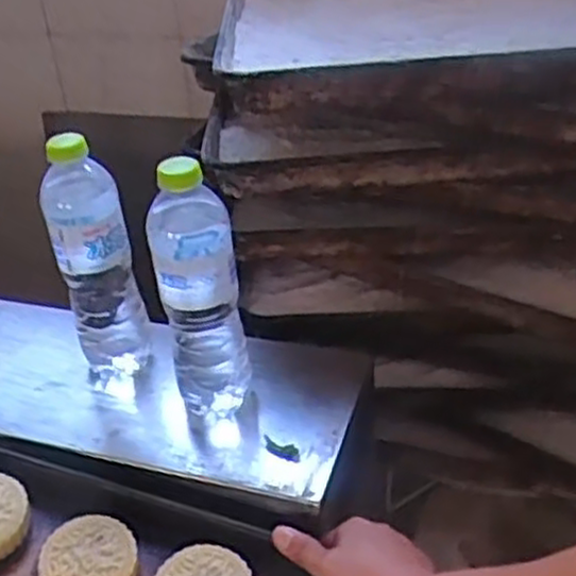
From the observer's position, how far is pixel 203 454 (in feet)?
2.23

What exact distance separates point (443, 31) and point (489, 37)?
5.6cm

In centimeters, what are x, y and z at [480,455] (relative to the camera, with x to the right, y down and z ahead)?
(21.3, 18.4, 90.2)

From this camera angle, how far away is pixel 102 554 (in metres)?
0.60

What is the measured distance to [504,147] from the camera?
0.76 metres

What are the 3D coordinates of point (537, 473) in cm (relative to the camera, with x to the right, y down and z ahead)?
(27.1, 20.1, 89.3)

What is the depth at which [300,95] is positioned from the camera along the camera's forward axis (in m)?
0.69

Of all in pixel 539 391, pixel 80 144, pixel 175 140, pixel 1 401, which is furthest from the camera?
pixel 175 140

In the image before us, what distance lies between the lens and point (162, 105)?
1368mm

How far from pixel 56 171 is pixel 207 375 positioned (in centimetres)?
21.2

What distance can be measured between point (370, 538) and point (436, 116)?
1.245 feet

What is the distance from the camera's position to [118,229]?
67.7 centimetres

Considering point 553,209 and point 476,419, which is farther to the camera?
point 476,419

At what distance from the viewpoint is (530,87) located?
693 mm

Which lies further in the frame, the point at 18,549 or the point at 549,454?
the point at 549,454

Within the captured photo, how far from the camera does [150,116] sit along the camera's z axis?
139.1 cm

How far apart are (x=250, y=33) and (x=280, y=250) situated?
236 millimetres

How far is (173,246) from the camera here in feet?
1.98

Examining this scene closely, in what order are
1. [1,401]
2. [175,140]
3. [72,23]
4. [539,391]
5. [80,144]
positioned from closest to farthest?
[80,144]
[1,401]
[539,391]
[72,23]
[175,140]

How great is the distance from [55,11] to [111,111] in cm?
19.4

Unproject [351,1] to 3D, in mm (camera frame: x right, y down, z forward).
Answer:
(77, -350, 967)

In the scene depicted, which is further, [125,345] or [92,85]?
[92,85]

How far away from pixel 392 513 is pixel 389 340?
0.987ft
